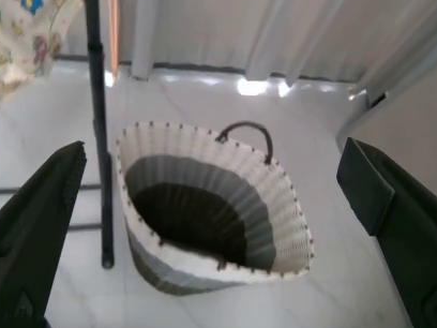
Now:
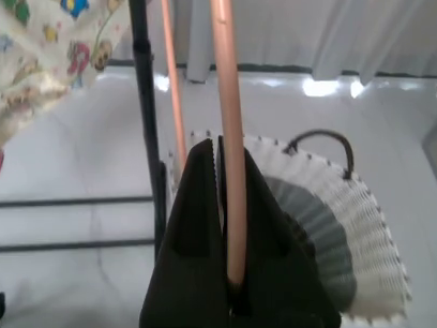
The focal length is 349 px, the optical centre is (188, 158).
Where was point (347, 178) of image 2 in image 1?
[268, 163]
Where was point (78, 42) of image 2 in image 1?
[38, 35]
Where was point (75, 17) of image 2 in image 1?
[33, 14]
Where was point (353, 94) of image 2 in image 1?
[281, 94]
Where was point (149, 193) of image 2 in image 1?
[96, 181]
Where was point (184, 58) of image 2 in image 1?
[129, 56]
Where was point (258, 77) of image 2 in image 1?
[198, 76]
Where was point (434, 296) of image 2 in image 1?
[342, 265]
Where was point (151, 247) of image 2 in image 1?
[97, 231]
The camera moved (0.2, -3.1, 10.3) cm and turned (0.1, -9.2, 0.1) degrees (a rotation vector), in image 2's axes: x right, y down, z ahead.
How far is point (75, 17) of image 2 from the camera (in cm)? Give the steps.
Match in image 1: (33, 14)
Lens distortion: small
Corrected for the turn = (33, 14) rotated by (-0.1, 9.2, -0.1) degrees = (96, 23)
Shift in x = 96 - 75 = 21 px
Pixels from centre = 96 - 188 = -92 px
Depth = (focal length × move right - pixels from centre × move ahead) / shift = (349 × 0.2 - (-92) × 10.3) / 21 = (69.8 - (-947.6)) / 21 = 1017.4 / 21 = 48.4 cm
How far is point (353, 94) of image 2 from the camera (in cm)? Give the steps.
Match in image 1: (281, 94)
Lens distortion: small
Corrected for the turn = (281, 94) rotated by (-0.1, 9.2, -0.1) degrees = (344, 91)
Shift in x = 344 - 353 = -9 px, too small to triangulate
Depth by eye ≈ 141.7 cm
